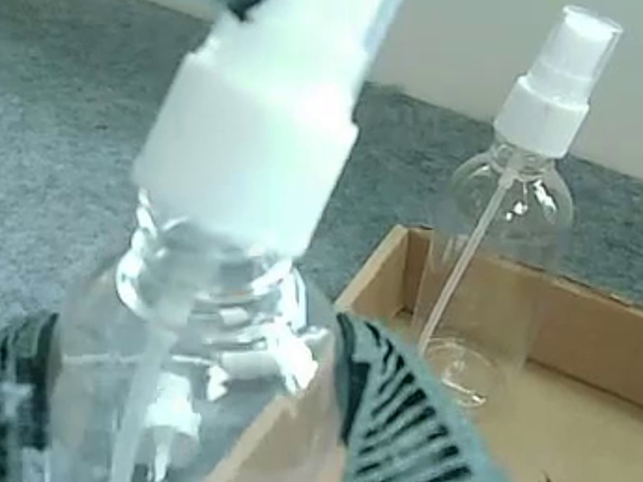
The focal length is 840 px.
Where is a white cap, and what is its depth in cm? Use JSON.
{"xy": [541, 118], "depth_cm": 24.9}
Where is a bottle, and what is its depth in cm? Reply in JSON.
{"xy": [503, 215], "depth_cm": 27.0}
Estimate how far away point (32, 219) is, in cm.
39.0
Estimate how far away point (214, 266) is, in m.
0.104
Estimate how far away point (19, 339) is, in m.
0.112
